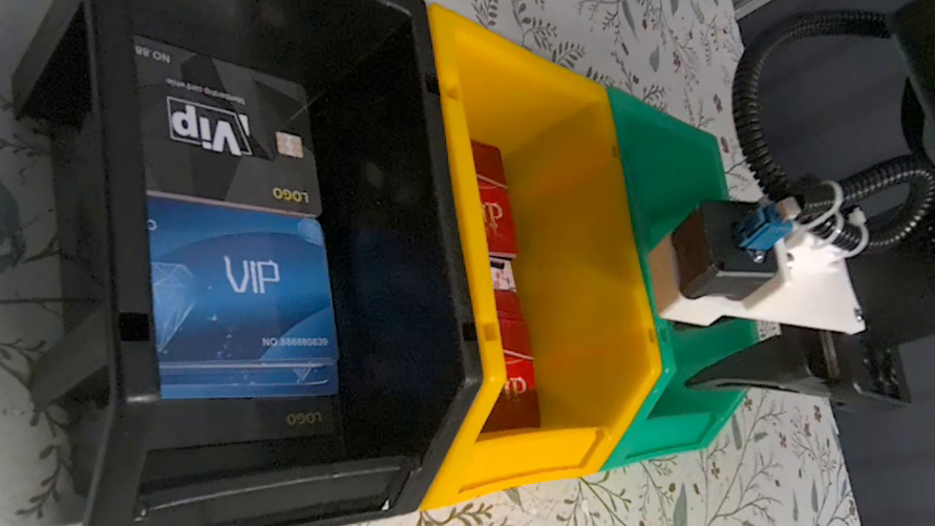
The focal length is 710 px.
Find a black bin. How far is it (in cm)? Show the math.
Position in the image: (324, 29)
Endpoints: (57, 217), (446, 158)
Span in the image = sqrt((446 - 57)**2 + (217 - 158)**2) = 393 px
Actual span ~ 13.1 cm
Distance = focal length * actual span / span in the image = 710 * 13.1 / 393 = 23.7 cm
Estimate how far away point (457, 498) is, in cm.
28.6
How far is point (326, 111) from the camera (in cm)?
29.5
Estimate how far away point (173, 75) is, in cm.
24.9
